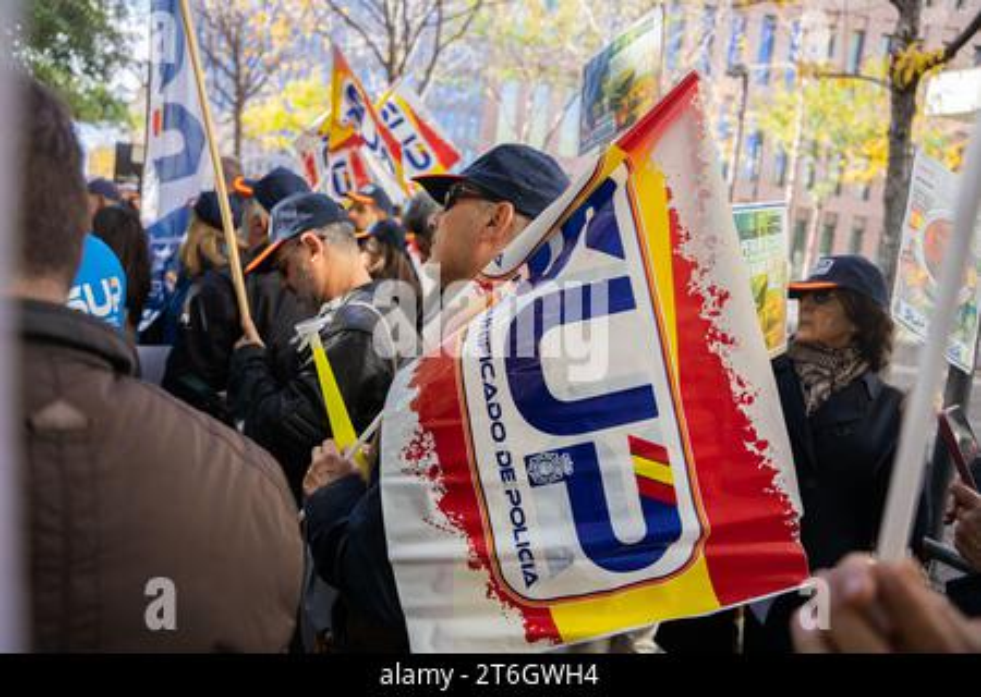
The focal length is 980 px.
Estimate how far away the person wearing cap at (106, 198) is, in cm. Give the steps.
Edges: (93, 177), (93, 217)
True span: about 29.2 cm
Span in pixels = 217 - 177 = 40 px
Depth = focal length * true span / span in pixels = 980 * 29.2 / 40 = 715.4 cm
